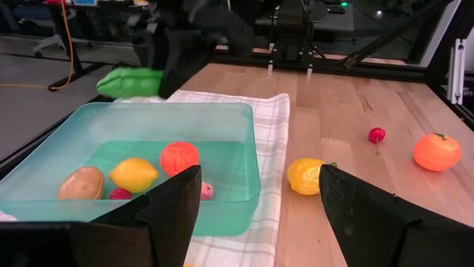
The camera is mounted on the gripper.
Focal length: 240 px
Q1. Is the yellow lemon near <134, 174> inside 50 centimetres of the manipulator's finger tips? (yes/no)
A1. Yes.

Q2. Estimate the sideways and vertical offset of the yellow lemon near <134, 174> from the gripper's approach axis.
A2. 13.4 centimetres left, then 8.4 centimetres down.

